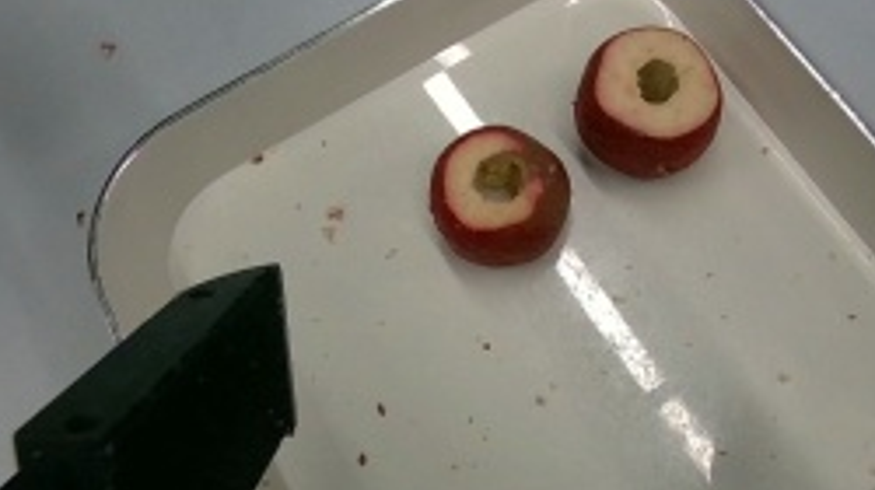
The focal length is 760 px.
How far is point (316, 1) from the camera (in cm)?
19.5
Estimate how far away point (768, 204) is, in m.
0.167
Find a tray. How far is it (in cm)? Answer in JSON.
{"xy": [614, 467], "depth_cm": 15.1}
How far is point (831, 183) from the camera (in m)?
0.165
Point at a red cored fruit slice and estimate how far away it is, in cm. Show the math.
Location: (498, 180)
Edges: (500, 127), (500, 264)
Apparent size = 264 − 127 = 137 px
Actual size ≈ 2.8 cm
Distance = focal length × actual size / apparent size = 760 × 2.8 / 137 = 15.5 cm
